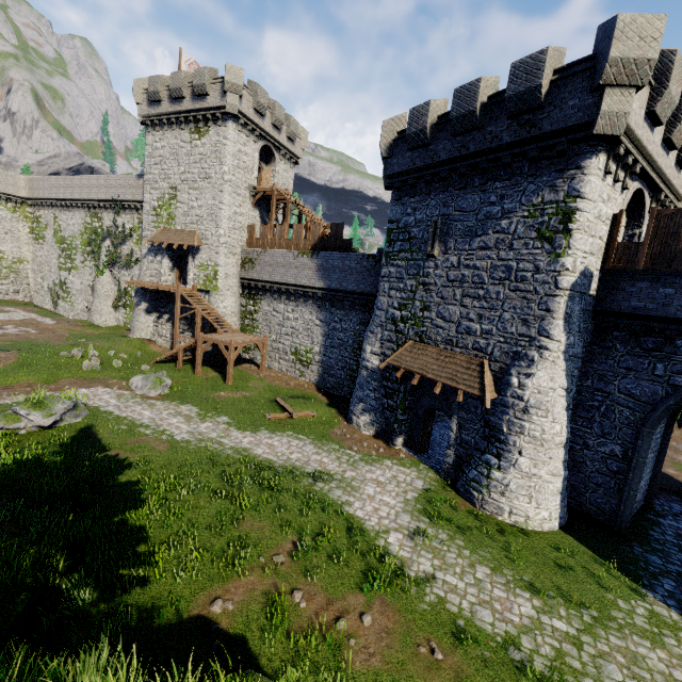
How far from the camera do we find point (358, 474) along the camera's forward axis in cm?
1516

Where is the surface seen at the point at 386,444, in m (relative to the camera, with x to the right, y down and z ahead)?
(2.46, 5.64, 18.52)

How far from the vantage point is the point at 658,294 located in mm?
12227

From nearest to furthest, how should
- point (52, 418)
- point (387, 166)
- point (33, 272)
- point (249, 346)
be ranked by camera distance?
point (52, 418) < point (387, 166) < point (249, 346) < point (33, 272)

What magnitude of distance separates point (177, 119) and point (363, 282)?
22489mm

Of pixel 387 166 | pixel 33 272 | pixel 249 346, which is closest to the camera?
pixel 387 166

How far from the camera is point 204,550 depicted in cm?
1000

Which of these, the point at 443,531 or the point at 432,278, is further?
the point at 432,278

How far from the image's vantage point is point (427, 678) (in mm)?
7355

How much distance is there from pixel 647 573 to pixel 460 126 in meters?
17.9

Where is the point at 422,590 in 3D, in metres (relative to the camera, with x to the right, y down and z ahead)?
(2.28, 6.99, 9.54)

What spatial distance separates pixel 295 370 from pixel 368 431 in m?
10.0

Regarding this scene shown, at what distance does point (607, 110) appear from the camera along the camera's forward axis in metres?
10.7

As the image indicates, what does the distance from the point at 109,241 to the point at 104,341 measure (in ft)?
52.6

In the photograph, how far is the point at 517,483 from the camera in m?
12.9

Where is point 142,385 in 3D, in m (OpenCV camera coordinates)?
(-12.61, 2.81, 21.64)

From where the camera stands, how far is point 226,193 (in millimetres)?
27938

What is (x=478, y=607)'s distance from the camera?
9.22 metres

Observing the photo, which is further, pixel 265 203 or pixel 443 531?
pixel 265 203

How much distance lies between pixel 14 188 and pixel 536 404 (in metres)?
59.6

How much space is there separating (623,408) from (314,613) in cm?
1336

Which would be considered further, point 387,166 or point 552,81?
point 387,166

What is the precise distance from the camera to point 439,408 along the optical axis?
54.3 feet
